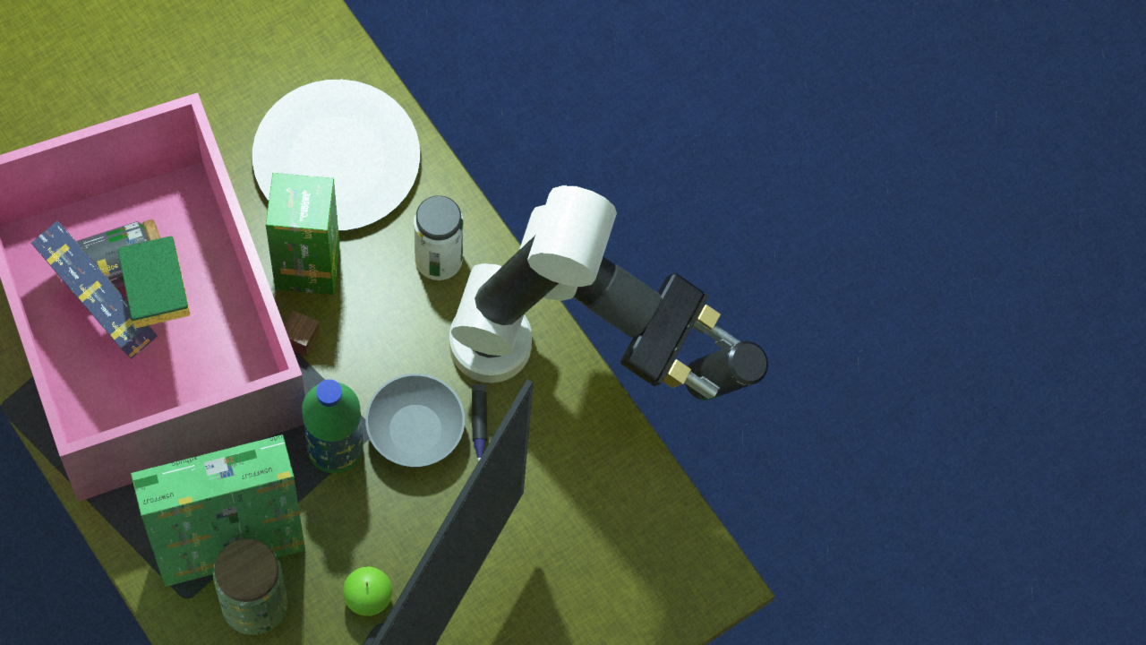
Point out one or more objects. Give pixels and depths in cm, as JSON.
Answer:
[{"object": "can", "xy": [731, 368], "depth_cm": 321.0}, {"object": "box", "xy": [218, 506], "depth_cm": 307.7}]

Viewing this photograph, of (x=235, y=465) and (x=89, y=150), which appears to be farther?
(x=89, y=150)

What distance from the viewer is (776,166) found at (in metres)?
4.224

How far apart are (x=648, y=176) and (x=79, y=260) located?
1155 millimetres

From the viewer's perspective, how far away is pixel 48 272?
11.276 feet

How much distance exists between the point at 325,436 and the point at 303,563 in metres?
0.182

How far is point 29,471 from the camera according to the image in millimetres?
3981

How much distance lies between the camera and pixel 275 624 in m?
3.266

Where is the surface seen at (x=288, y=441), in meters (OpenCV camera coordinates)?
(-0.355, 0.148, 3.370)

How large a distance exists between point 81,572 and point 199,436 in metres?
0.733

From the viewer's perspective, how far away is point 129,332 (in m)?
3.276

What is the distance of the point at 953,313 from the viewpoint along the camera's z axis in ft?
13.593

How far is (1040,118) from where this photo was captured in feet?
14.029

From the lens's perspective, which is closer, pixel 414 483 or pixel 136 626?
pixel 414 483

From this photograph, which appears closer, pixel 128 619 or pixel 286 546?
pixel 286 546

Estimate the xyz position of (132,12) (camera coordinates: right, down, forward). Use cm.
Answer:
(-58.7, -41.3, 358.6)

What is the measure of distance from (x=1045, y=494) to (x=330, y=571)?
1.244 metres

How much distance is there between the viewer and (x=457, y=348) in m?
3.389
